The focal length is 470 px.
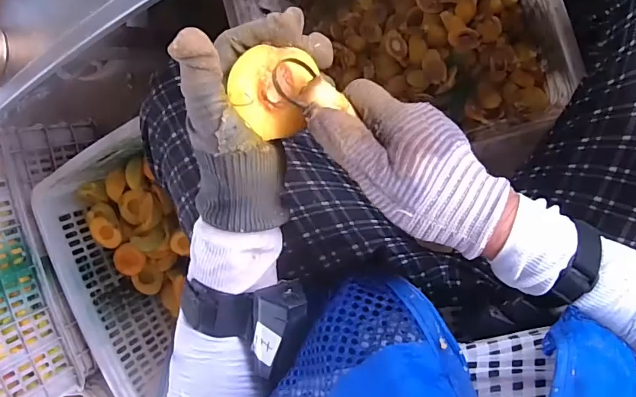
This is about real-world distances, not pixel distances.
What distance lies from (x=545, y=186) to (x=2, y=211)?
83.3 cm

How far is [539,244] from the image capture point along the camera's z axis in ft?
0.87

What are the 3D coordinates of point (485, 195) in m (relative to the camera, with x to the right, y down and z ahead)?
(0.102, -0.001, 0.272)

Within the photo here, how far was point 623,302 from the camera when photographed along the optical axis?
0.26 metres

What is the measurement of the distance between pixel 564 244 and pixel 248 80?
0.22m

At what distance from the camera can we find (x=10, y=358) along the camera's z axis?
0.63 meters

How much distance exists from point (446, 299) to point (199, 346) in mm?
191

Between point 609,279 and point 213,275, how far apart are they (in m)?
0.26

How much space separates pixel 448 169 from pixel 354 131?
2.36 inches

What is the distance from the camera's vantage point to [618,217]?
11.19 inches

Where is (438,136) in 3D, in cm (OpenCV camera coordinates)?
(7.3, -3.7, 27.5)

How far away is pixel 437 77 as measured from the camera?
1.918 feet

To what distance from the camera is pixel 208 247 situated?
0.31m

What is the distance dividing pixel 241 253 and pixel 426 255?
17.8cm

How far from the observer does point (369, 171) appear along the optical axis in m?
0.27

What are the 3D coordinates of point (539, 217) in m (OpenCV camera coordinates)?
(0.144, 0.014, 0.280)

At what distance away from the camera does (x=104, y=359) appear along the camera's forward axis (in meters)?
0.74

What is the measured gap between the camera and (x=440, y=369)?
9.12 inches
